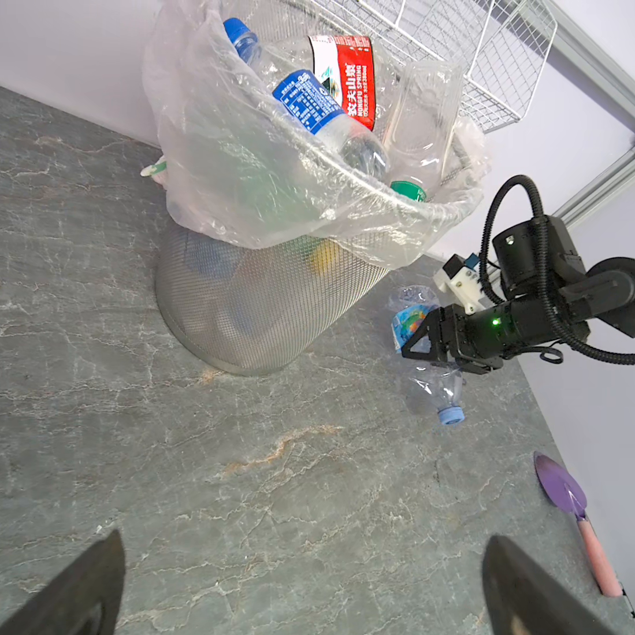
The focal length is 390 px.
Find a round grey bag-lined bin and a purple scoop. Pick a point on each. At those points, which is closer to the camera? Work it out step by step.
Round grey bag-lined bin: at (246, 304), depth ≈ 37.5 cm
Purple scoop: at (561, 487), depth ≈ 63.3 cm
Compare the depths: 37.5 < 63.3
Closer to the camera: round grey bag-lined bin
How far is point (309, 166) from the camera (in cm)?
23.9
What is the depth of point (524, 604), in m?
0.077
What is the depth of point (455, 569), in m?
0.480
